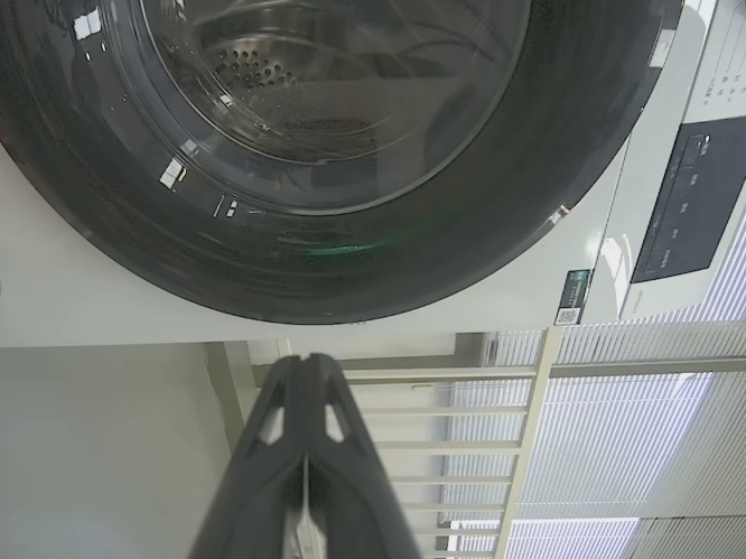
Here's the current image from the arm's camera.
Tell me the actual length of the control panel. [cm] -> ~14.6 cm
